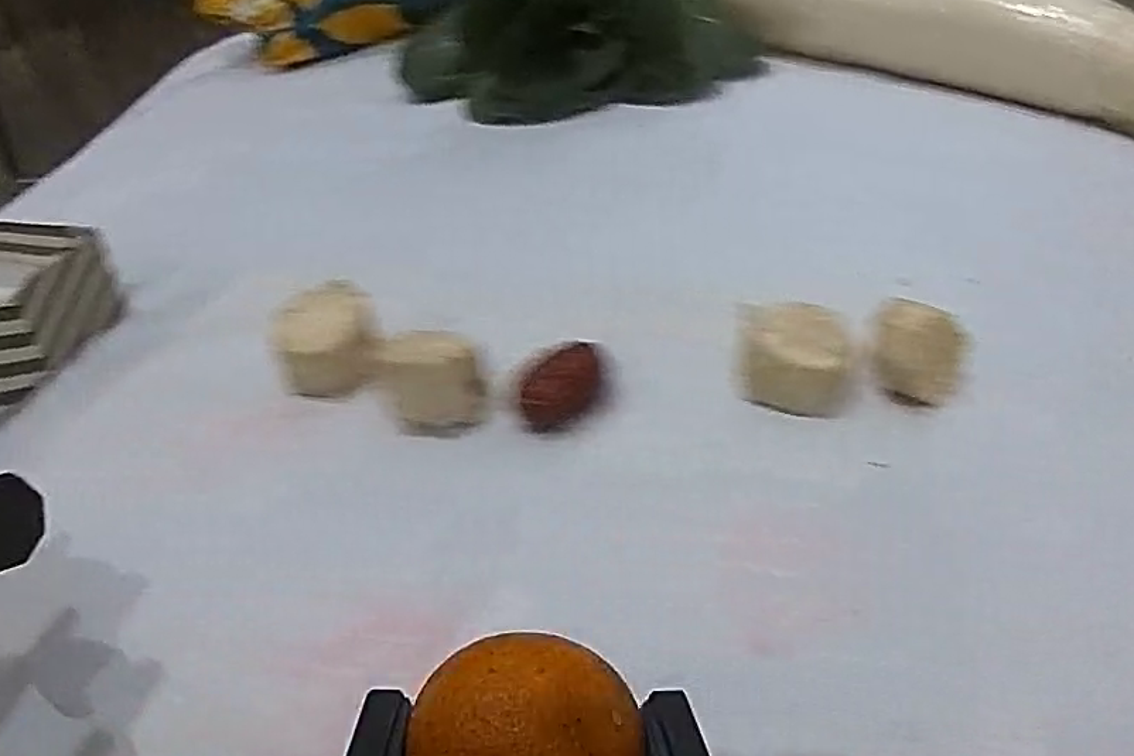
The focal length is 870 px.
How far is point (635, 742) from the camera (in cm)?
10.9
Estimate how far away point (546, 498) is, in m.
0.212
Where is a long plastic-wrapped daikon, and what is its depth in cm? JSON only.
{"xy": [1008, 34], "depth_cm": 32.4}
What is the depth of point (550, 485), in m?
0.214
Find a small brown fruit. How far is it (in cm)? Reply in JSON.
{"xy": [560, 385], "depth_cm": 22.1}
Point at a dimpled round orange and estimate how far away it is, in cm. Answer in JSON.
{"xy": [521, 729], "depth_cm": 10.3}
